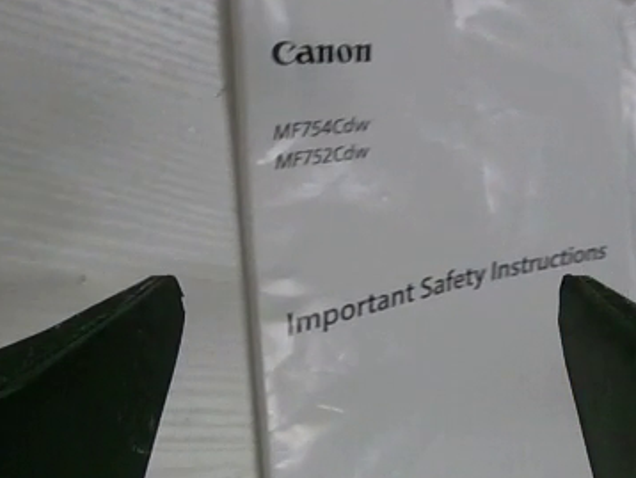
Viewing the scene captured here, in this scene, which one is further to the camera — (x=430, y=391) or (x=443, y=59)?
(x=430, y=391)

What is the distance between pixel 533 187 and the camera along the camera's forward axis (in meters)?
0.245

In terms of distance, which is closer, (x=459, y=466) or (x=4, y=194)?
(x=4, y=194)

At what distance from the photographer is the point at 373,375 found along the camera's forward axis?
23.6 centimetres

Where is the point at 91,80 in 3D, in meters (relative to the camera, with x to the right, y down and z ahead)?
(-0.052, -0.037, 0.166)

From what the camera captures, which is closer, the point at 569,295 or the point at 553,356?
the point at 569,295

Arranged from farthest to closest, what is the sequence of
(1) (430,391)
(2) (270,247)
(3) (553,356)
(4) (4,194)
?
1. (3) (553,356)
2. (1) (430,391)
3. (2) (270,247)
4. (4) (4,194)

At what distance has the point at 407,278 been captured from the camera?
0.774 ft

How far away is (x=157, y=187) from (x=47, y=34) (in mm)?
44

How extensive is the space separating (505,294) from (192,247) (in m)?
0.133

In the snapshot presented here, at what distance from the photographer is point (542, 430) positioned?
30.0cm

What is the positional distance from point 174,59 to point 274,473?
0.127 m

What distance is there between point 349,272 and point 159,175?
0.070 meters

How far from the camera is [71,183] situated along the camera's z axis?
169mm

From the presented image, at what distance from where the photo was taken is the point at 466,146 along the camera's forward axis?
0.239 meters

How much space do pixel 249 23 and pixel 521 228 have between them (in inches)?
5.03

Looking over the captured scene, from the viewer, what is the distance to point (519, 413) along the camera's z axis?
288 mm

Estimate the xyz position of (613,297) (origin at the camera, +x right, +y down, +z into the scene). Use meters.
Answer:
(0.053, 0.011, 0.120)

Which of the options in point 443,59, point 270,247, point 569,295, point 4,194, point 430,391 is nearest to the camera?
point 569,295

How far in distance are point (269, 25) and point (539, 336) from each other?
0.175 metres

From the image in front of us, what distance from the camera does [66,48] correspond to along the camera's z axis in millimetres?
162

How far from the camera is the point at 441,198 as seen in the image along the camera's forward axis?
0.238 meters

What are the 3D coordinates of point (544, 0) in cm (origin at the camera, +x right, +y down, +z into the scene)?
(8.0, -8.4, 23.5)
